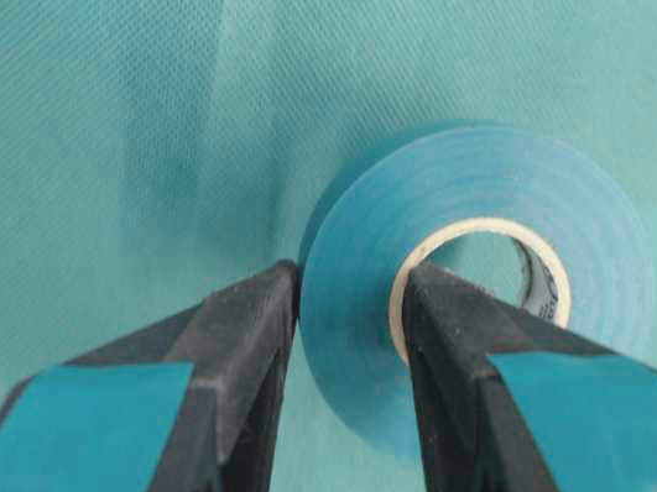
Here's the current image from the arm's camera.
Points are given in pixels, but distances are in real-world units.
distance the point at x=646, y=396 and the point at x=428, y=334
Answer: That's roughly 4.2 centimetres.
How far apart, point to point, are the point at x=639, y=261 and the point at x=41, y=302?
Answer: Around 13.5 centimetres.
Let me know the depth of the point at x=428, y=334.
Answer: It's roughly 12.0 centimetres from the lens.
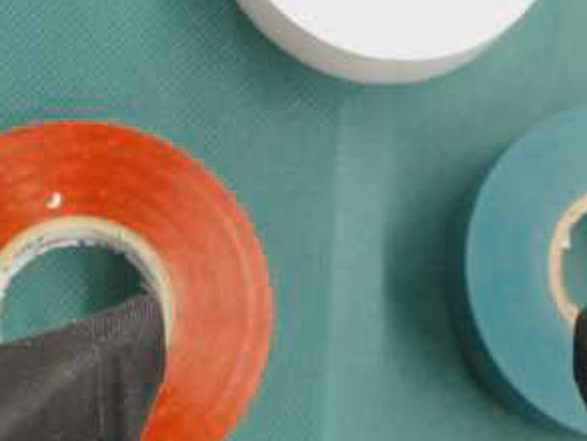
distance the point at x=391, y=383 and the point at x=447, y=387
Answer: That's roughly 1.3 centimetres.
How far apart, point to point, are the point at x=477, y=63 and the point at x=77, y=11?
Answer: Around 8.9 centimetres.
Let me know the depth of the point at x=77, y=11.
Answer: It's roughly 27.5 centimetres from the lens.
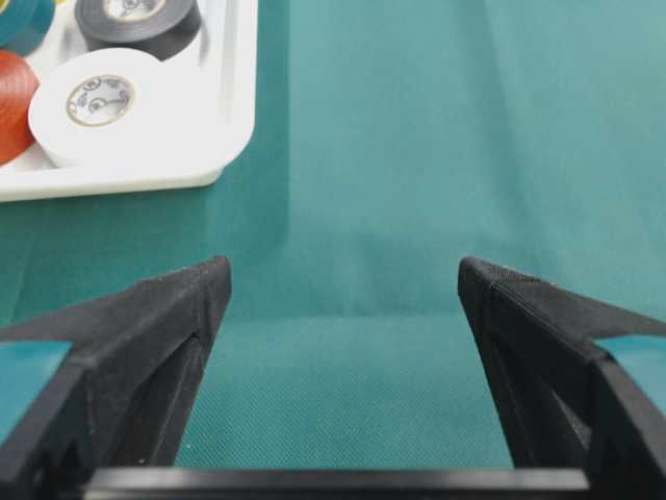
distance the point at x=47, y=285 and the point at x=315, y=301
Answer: That's roughly 12.7 centimetres.
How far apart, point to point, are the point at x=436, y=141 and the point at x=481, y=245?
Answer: Around 6.6 centimetres.
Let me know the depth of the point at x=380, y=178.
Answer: It's roughly 33.1 centimetres from the lens.
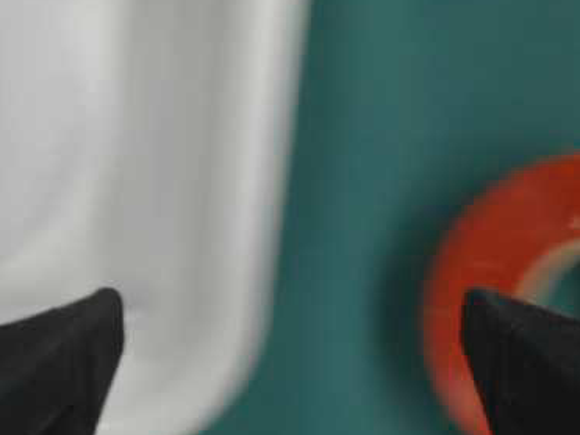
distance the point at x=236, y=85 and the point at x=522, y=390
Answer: That's roughly 9.1 centimetres.
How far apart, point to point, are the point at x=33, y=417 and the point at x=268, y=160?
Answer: Around 8.6 centimetres.
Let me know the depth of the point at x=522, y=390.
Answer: It's roughly 13.5 centimetres from the lens.
